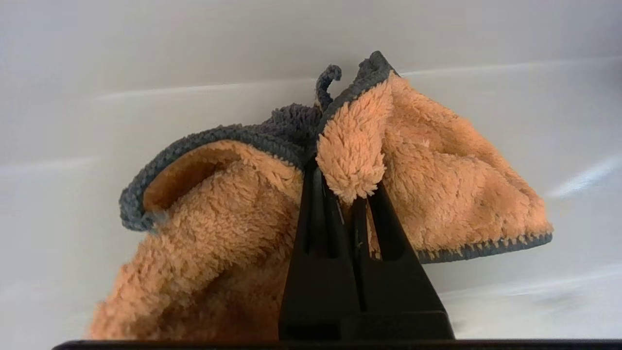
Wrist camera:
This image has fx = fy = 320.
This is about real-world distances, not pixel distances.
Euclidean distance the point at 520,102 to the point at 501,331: 6.3 inches
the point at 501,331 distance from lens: 8.8 inches
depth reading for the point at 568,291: 9.3 inches
